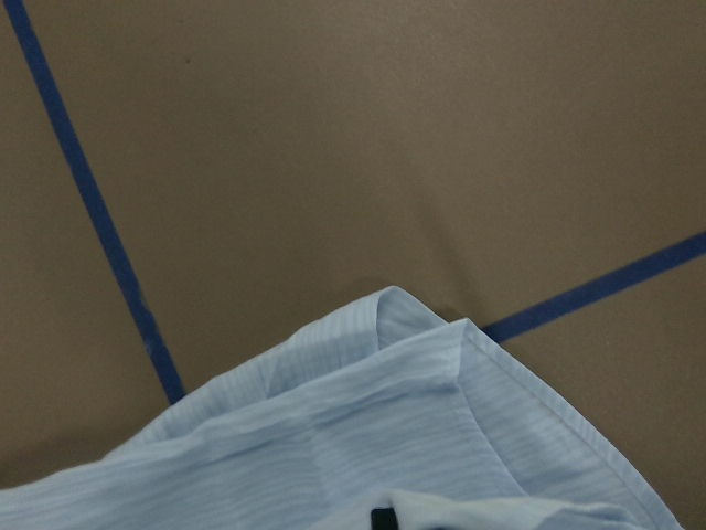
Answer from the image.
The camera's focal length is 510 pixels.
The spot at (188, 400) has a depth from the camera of 9.6 inches.
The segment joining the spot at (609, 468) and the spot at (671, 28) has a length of 8.2 inches.
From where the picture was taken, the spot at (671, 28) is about 9.5 inches away.
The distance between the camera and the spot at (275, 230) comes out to 9.7 inches.
